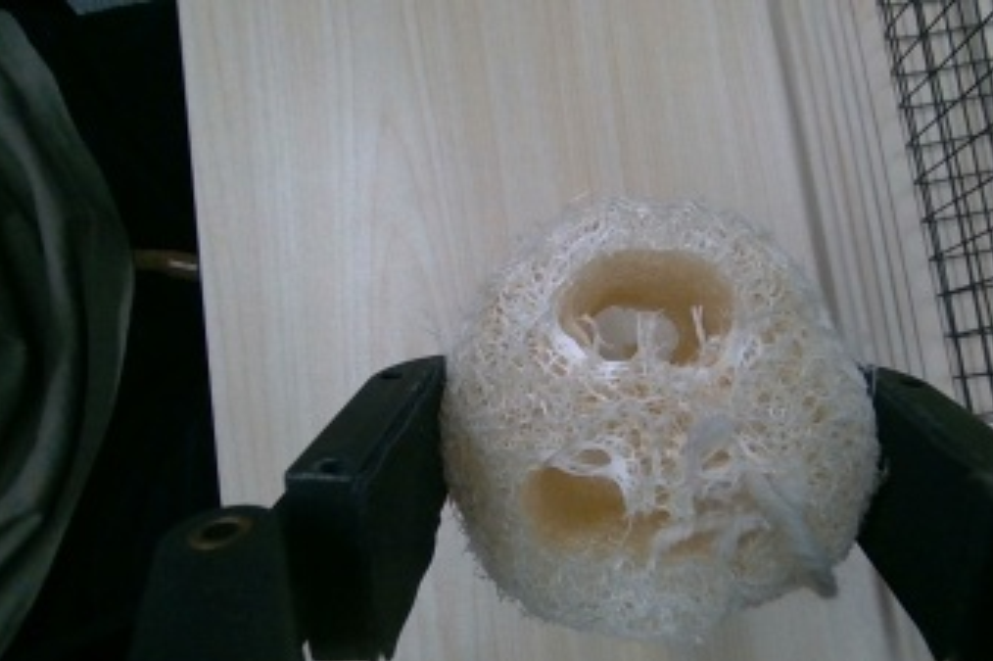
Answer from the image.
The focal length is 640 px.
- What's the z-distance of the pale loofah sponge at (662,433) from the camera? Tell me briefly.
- Maybe 3.1 inches.
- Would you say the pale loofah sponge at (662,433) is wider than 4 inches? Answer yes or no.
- No.
